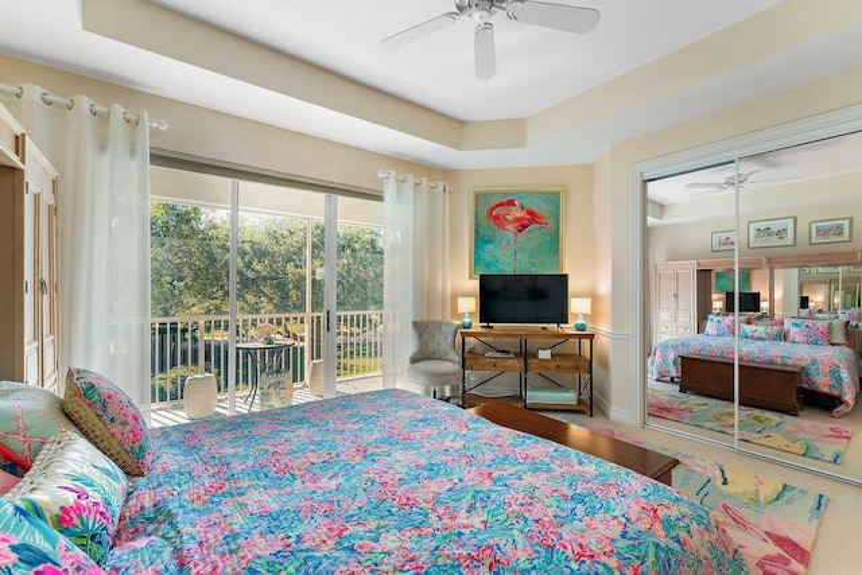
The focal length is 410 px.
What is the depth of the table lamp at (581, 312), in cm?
419.5
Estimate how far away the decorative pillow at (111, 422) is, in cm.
137.7
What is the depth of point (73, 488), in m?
0.953
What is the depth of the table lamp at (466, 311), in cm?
446.1
